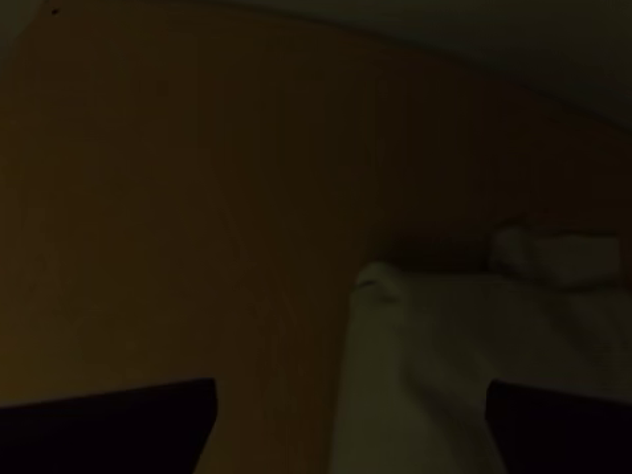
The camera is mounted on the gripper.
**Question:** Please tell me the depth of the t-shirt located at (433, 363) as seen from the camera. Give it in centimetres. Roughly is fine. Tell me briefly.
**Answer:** Looking through the camera, the t-shirt located at (433, 363) is about 27 centimetres away.

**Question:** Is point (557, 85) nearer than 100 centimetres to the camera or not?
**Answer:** Yep.

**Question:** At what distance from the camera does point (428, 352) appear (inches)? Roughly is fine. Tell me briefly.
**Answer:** The distance from the camera to point (428, 352) is 11 inches.

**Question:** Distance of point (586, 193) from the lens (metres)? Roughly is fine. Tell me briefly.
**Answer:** Measured from the camera, point (586, 193) is 0.42 metres away.

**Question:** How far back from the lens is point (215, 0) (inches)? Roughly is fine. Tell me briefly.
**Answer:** Relative to the camera, point (215, 0) sits at a depth of 17 inches.

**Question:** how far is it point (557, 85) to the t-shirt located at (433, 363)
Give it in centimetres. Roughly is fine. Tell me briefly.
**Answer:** Measured point to point, point (557, 85) and the t-shirt located at (433, 363) are 39 centimetres apart.

